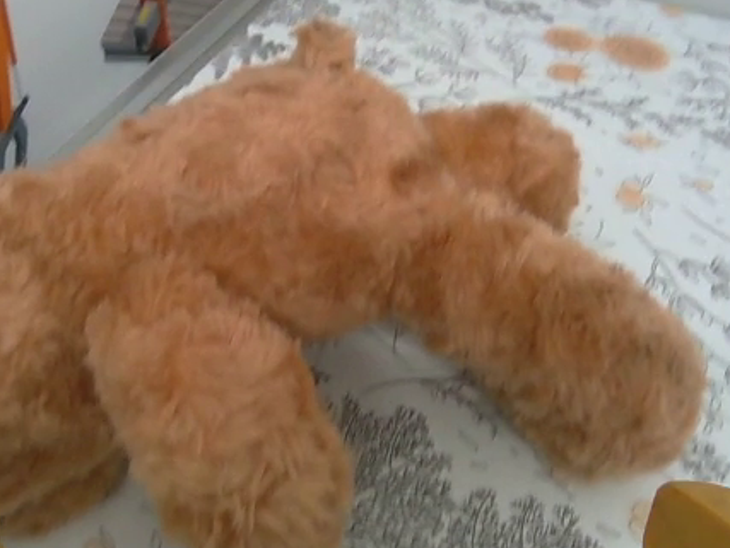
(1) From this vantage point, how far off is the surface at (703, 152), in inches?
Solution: 14.6 in
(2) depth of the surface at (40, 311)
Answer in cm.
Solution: 17.3 cm
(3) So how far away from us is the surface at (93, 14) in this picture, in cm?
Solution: 39.5 cm
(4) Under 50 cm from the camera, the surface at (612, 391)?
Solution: Yes
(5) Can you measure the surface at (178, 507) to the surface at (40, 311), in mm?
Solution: 68 mm
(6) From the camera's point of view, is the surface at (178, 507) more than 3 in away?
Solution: Yes
